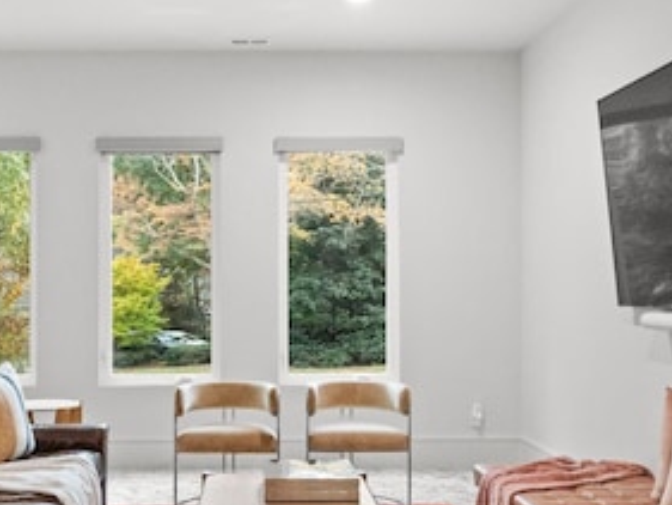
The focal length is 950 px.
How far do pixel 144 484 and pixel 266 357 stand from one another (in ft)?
4.17

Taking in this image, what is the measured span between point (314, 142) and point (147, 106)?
3.95 feet

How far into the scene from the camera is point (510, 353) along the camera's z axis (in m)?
6.84

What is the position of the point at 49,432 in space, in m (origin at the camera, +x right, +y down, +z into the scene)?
(-1.50, 0.93, 4.77)

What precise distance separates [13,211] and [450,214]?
3112 mm

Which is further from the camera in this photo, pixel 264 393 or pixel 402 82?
pixel 402 82

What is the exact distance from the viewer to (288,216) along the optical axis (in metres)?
6.82

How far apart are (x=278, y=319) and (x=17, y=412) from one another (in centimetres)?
253

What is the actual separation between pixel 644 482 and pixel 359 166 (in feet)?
11.1

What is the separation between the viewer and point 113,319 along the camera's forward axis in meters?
6.63

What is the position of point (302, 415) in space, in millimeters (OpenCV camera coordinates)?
(-240, 1151, 6607)

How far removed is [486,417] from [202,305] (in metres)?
2.19

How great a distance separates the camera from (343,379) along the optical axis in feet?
20.5

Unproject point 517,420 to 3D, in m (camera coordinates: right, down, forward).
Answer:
(1.29, 1.20, 6.81)

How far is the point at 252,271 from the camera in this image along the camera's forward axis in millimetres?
6688

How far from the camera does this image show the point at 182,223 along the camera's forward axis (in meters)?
6.75

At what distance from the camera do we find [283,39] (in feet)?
21.2

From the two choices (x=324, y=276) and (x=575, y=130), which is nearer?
(x=575, y=130)

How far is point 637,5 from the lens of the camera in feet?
16.4

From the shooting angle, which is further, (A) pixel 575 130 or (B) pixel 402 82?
(B) pixel 402 82

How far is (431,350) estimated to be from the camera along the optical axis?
6.79 metres
